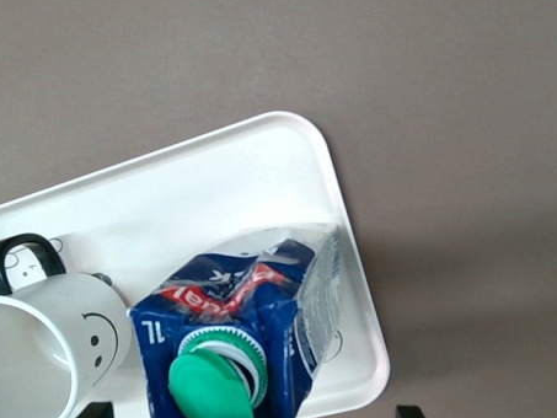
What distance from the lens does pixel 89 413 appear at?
13.6 centimetres

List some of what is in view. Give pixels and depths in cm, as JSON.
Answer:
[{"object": "cup", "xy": [19, 365], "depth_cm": 33.5}, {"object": "milk", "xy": [226, 365], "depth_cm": 14.7}]

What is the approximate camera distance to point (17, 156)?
0.37 metres

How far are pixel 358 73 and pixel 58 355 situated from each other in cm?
30.3

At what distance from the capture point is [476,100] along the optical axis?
0.32 metres

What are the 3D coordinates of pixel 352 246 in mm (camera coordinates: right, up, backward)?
(52, -27, -334)

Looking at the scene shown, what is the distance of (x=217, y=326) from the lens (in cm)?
16.0

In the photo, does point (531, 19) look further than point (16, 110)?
No

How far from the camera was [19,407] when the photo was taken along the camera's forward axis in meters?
0.31

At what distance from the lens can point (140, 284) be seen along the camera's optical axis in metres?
0.37

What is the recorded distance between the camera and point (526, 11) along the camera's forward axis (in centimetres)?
30.7

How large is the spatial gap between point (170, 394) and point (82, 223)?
24.3 cm

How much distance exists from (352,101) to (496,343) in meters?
0.20

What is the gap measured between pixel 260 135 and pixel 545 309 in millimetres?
234

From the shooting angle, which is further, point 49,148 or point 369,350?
point 49,148

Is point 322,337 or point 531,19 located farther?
point 531,19

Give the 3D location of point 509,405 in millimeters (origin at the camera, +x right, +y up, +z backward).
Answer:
(170, -144, -334)

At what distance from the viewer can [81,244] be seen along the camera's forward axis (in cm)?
37.0
